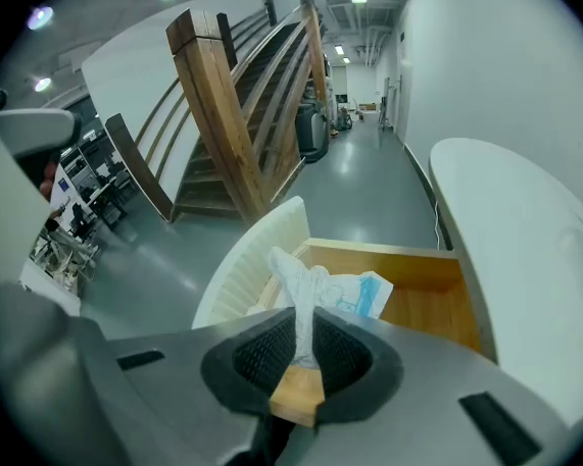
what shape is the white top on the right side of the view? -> It's a flat slab with a rounded, curving end.
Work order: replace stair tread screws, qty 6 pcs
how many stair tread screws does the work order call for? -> 6 pcs
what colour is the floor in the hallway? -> Grey
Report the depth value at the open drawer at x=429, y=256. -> about 166 millimeters
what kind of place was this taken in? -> An indoor workspace or lab-like area with a long corridor and a staircase.
